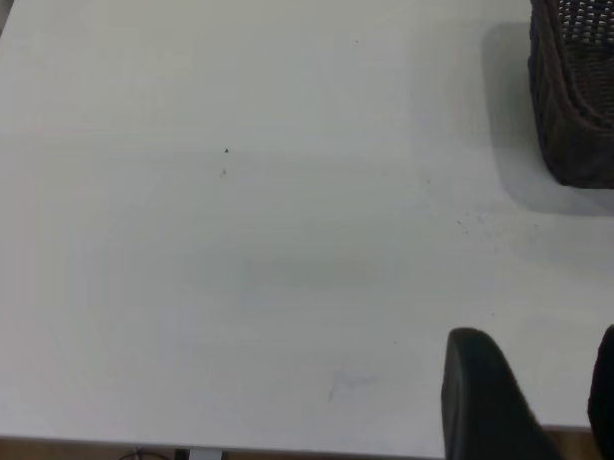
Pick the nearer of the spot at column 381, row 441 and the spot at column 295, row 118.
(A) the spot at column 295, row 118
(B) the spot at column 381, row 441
B
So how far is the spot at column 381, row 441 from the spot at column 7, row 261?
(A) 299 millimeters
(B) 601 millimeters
A
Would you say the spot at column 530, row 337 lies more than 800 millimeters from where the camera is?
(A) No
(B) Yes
A
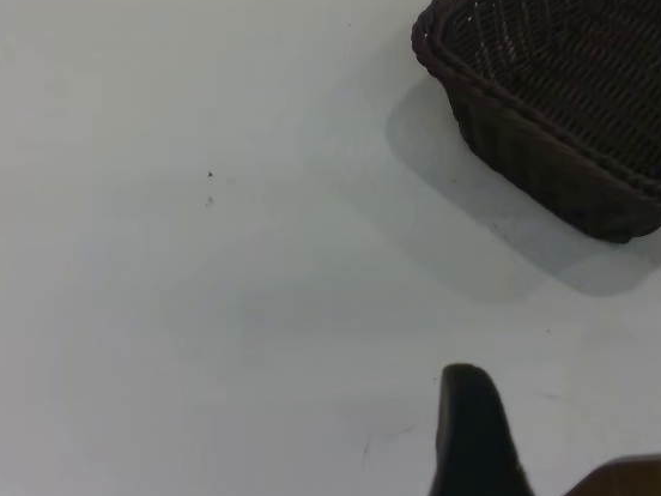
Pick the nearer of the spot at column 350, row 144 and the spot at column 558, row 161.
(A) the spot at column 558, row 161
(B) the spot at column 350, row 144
A
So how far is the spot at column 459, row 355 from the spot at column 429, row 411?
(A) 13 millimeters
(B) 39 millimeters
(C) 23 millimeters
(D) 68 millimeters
B
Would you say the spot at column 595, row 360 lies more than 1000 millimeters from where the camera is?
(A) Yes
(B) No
B
